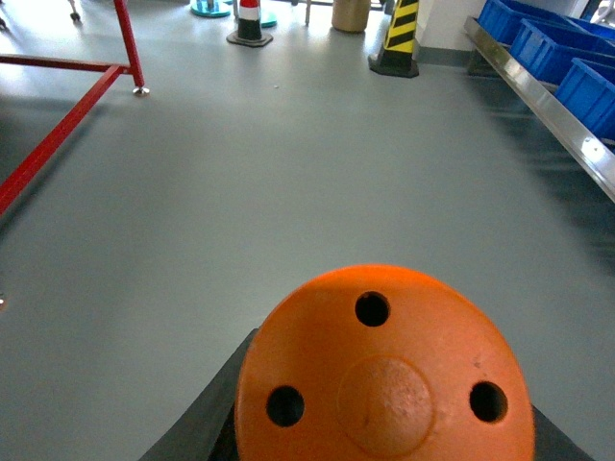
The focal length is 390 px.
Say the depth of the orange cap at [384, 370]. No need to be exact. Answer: 7 centimeters
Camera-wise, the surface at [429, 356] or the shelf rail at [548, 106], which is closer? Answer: The surface at [429, 356]
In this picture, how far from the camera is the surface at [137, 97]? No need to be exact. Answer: 209 centimeters
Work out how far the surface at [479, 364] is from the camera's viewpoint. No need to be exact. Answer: 7 centimeters
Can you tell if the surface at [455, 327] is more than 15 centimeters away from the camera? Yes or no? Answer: No
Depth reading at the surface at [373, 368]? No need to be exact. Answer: 7 centimeters
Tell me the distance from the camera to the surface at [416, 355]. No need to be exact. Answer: 7 centimeters
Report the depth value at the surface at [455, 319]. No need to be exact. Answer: 7 centimeters
